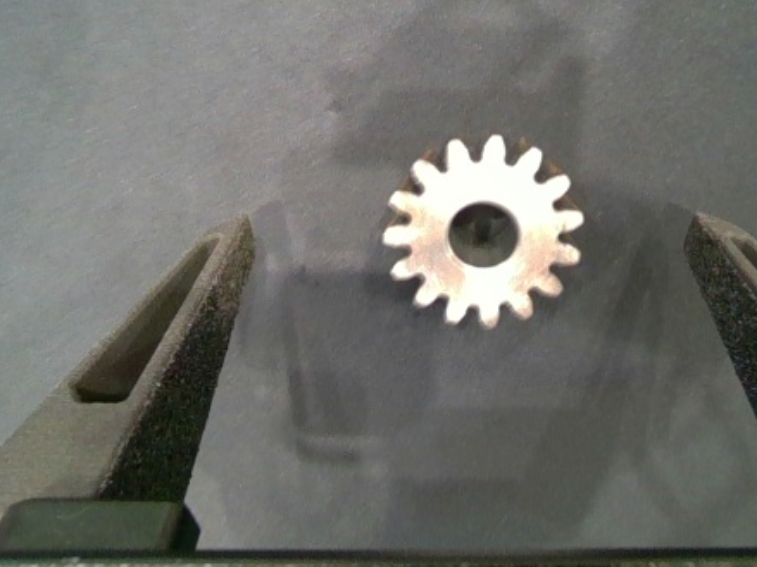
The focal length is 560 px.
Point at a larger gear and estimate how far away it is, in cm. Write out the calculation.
Location: (485, 181)
Endpoints: (473, 305), (495, 136)
Size in the image = √((495 - 473)² + (305 - 136)²) = 170 px
Actual size ≈ 3.7 cm
Depth = focal length · actual size / size in the image = 560 · 3.7 / 170 = 12.2 cm
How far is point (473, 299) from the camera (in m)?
0.124
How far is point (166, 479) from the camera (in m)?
0.082
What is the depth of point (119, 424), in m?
0.073
